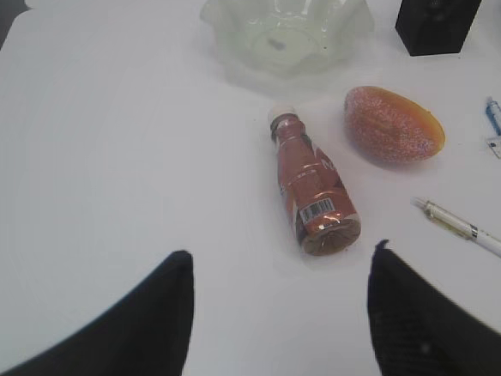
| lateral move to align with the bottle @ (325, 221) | 1.5in to the right |
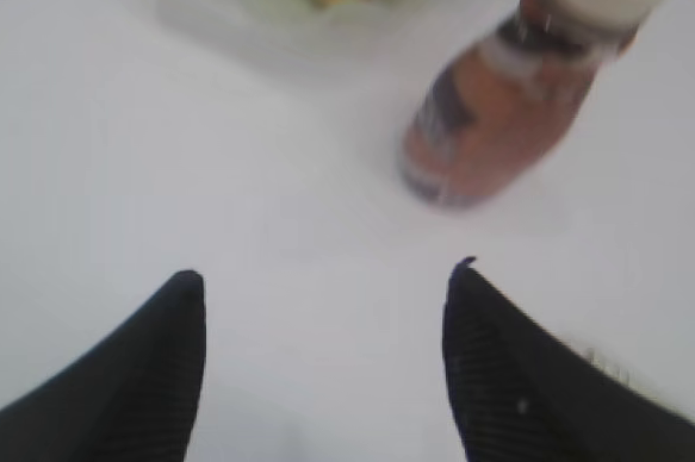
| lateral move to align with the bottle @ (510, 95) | 2.6in to the right |
